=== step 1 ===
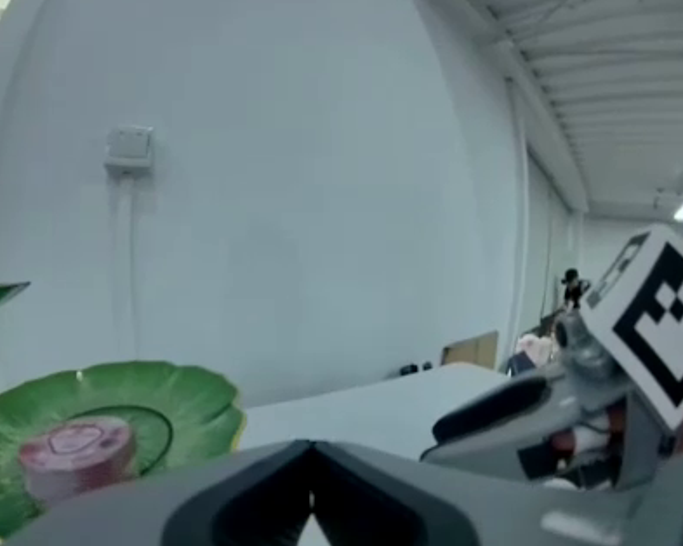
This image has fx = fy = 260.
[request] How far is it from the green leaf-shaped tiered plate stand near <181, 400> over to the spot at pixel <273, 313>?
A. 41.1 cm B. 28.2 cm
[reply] A.
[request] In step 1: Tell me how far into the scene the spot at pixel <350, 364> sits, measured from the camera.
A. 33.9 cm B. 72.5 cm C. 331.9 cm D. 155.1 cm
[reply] B.
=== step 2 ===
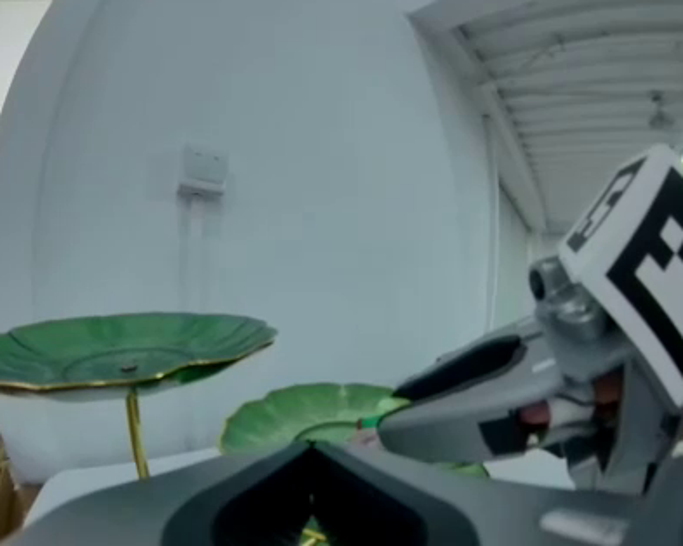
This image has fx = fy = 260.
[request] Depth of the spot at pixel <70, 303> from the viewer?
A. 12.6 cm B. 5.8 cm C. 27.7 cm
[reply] C.
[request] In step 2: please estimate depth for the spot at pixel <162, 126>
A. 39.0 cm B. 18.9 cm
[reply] A.
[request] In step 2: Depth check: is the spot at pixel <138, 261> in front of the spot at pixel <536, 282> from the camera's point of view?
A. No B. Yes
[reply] A.
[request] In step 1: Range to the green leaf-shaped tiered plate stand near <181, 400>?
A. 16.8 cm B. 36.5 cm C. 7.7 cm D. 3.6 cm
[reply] A.
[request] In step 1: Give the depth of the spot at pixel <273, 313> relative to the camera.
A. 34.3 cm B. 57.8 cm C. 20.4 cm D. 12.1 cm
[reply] B.
